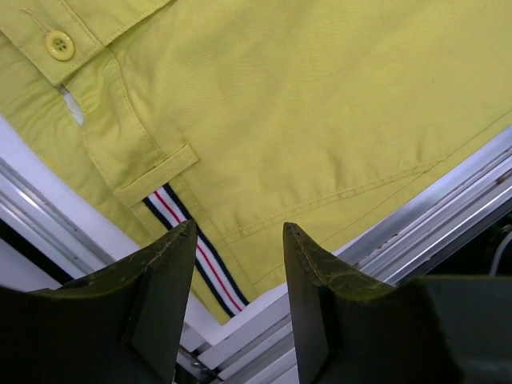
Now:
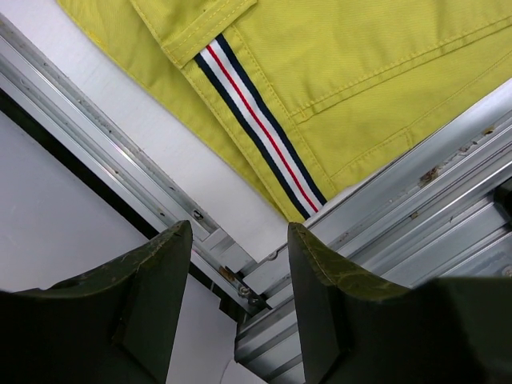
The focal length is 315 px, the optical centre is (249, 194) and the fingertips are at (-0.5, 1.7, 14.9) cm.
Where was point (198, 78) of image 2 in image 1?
[145, 213]
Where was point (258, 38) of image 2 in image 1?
[197, 183]
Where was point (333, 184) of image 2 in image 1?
[255, 289]
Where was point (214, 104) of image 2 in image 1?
[157, 232]
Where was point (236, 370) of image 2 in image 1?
out of view
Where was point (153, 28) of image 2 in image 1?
[107, 178]
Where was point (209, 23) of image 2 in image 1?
[157, 176]
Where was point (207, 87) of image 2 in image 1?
[152, 220]
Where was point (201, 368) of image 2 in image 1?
out of view
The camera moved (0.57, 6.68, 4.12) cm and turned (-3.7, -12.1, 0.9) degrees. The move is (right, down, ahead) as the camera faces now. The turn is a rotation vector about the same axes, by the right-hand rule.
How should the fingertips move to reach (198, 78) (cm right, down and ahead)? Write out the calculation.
In image 1: (145, 213)
Lens distortion: small
With the camera's turn undone = (145, 213) rotated by (3.7, 12.1, -0.9) degrees = (215, 193)
Shift in y = 193 − 78 = 115 px
Pixels from centre = 193 − 194 = -1 px
Depth = (focal length × move down − pixels from centre × move ahead) / shift = (315 × 6.68 − (-1) × 4.12) / 115 = (2104.2 − (-4.12)) / 115 = 2108.32 / 115 = 18.3 cm
Right of the camera = (x − centre x) × depth / focal length = (198 − 249) × 18.3 / 315 = -3.0 cm
Down from the camera = (y − centre y) × depth / focal length = (78 − 194) × 18.3 / 315 = -6.7 cm
From the fingertips = (right, down, depth) − fingertips = (-3.0, -6.7, 18.3) − (-0.5, 1.7, 14.9) = (-2.5, -8.4, 3.4) cm
Would closing now pinch that exact spot? no
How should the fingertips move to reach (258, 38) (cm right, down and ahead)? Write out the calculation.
In image 1: (197, 183)
Lens distortion: small
With the camera's turn undone = (197, 183) rotated by (3.7, 12.1, -0.9) degrees = (264, 163)
Shift in y = 163 − 38 = 125 px
Pixels from centre = 163 − 194 = -31 px
Depth = (focal length × move down − pixels from centre × move ahead) / shift = (315 × 6.68 − (-31) × 4.12) / 125 = (2104.2 − (-127.72)) / 125 = 2231.92 / 125 = 17.9 cm
Right of the camera = (x − centre x) × depth / focal length = (258 − 249) × 17.9 / 315 = 0.5 cm
Down from the camera = (y − centre y) × depth / focal length = (38 − 194) × 17.9 / 315 = -8.9 cm
From the fingertips = (right, down, depth) − fingertips = (0.5, -8.9, 17.9) − (-0.5, 1.7, 14.9) = (1.0, -10.6, 3.0) cm
Would closing now pinch that exact spot? no
